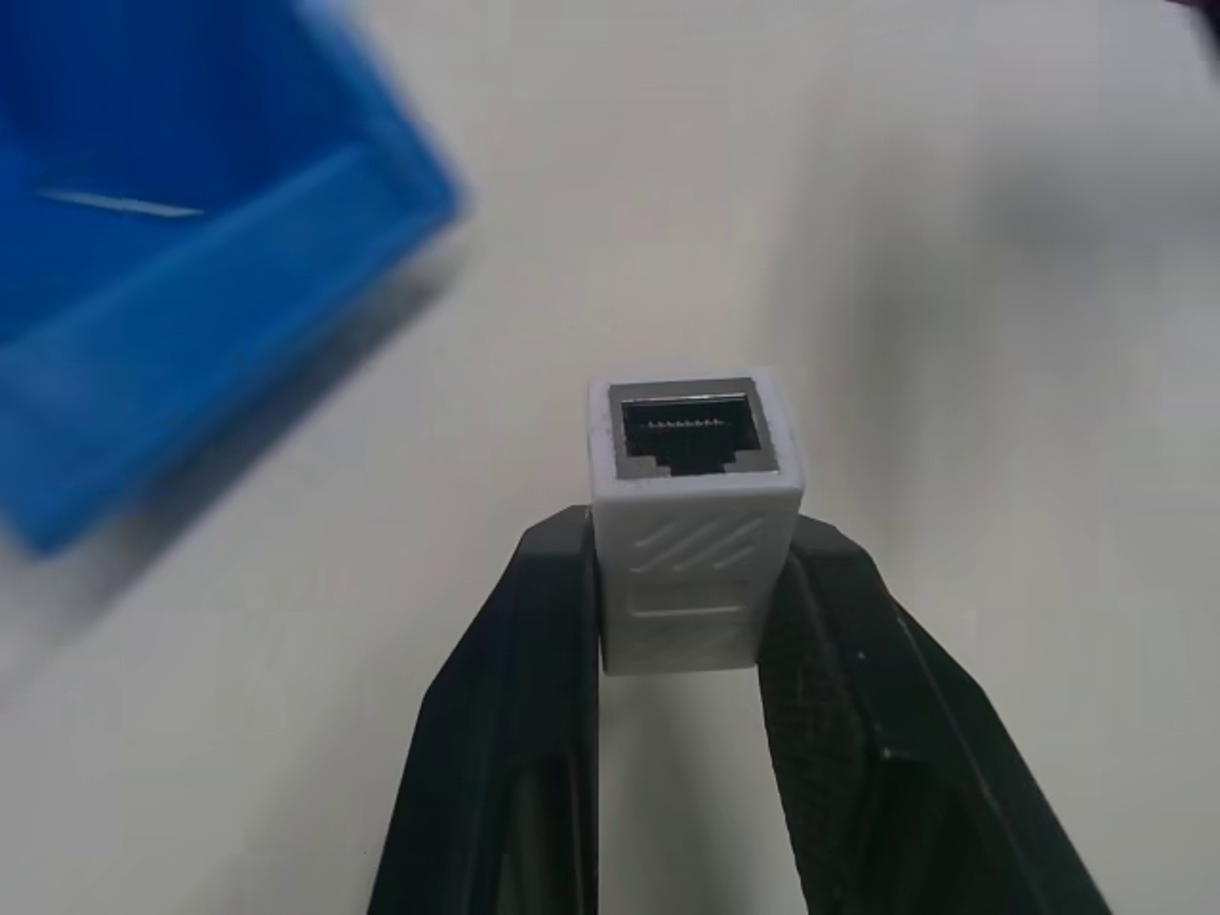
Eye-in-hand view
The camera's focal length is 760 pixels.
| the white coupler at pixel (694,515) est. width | 2 centimeters |
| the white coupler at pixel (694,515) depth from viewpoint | 7 centimeters |
